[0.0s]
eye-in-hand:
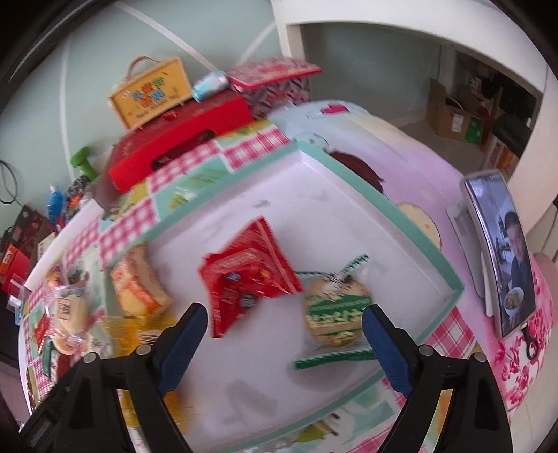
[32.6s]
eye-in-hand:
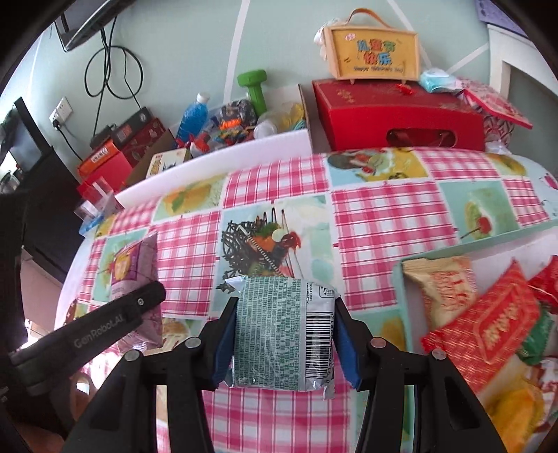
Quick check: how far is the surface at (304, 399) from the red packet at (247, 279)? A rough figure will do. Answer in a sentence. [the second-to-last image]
The distance is about 0.10 m.

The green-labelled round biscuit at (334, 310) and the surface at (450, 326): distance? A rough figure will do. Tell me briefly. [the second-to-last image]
Somewhere around 0.11 m.

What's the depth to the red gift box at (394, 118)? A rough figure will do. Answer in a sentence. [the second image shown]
Its depth is about 0.27 m.

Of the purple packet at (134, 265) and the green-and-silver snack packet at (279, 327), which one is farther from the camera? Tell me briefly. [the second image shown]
Probably the purple packet.

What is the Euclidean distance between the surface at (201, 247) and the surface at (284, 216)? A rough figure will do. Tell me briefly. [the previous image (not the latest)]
Close to 0.09 m.

